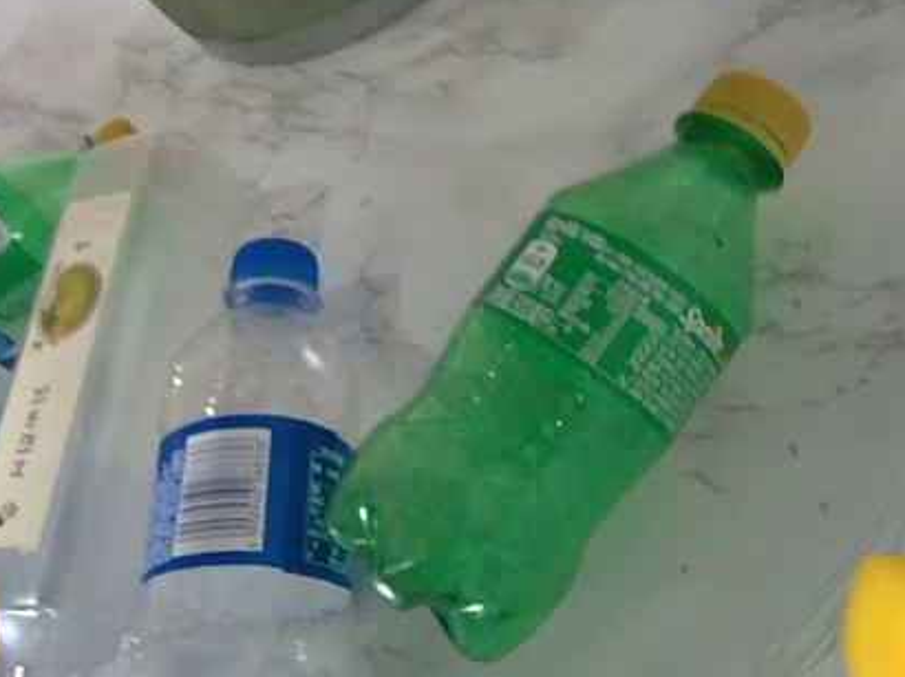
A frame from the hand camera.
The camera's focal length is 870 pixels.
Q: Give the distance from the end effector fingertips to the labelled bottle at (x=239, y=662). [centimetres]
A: About 14.0cm straight-line.
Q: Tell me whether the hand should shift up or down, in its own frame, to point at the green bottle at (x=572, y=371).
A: The gripper should go down.
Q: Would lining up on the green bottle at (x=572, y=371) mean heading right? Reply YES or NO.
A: YES
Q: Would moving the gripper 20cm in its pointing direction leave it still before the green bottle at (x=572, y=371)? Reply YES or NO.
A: NO
